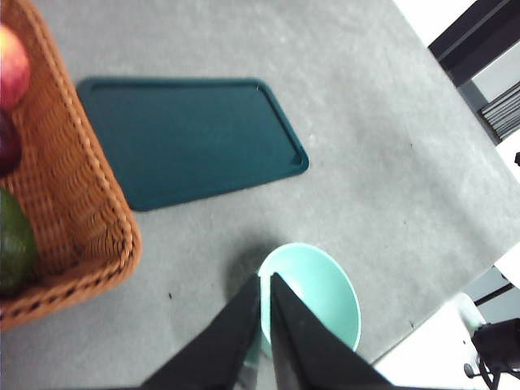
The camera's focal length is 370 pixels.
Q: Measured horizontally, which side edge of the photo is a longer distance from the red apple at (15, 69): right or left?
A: right
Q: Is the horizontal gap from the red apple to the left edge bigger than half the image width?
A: no
